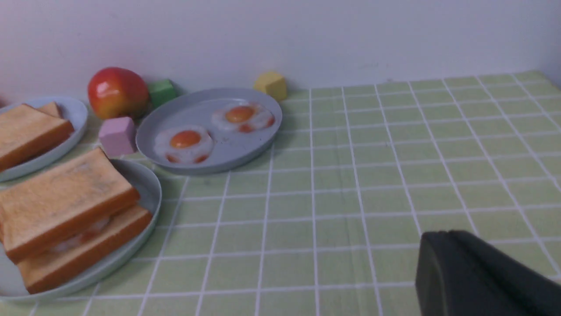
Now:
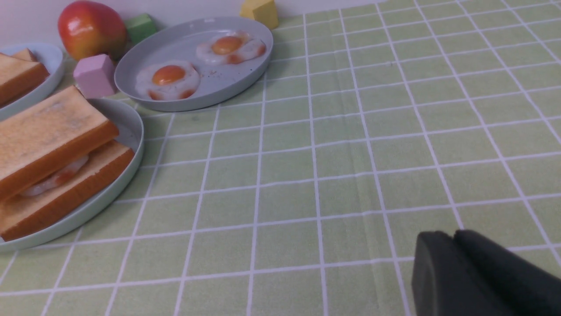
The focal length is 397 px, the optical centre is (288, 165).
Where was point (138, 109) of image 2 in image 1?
[156, 171]
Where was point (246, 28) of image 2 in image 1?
[257, 99]
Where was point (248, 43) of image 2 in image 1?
[259, 114]
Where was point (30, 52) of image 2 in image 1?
[57, 105]
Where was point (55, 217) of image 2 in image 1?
[75, 271]
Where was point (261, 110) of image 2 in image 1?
[268, 179]
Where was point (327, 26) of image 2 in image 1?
[330, 103]
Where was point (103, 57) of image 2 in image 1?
[127, 120]
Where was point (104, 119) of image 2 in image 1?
[128, 186]
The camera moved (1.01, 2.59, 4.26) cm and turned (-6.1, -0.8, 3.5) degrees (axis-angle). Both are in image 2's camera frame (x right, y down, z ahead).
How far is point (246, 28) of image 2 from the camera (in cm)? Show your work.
Match in image 1: (257, 99)
Lens distortion: small
Without the rotation = (257, 99) rotated by (6.1, 0.8, -3.5) degrees = (257, 57)
Disparity in y = 57 − 28 = 29 px
Pixels from centre = 57 − 165 = -108 px
Depth = (focal length × move down − pixels from centre × move ahead) ÷ disparity = (397 × 2.59 − (-108) × 4.26) ÷ 29 = (1028.23 − (-460.08)) ÷ 29 = 1488.31 ÷ 29 = 51.3 cm
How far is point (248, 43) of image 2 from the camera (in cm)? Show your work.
Match in image 1: (259, 114)
Lens distortion: small
Without the rotation = (259, 114) rotated by (6.1, 0.8, -3.5) degrees = (260, 72)
Disparity in y = 72 − 43 = 29 px
Pixels from centre = 72 − 165 = -93 px
Depth = (focal length × move down − pixels from centre × move ahead) ÷ disparity = (397 × 2.59 − (-93) × 4.26) ÷ 29 = (1028.23 − (-396.18)) ÷ 29 = 1424.41 ÷ 29 = 49.1 cm
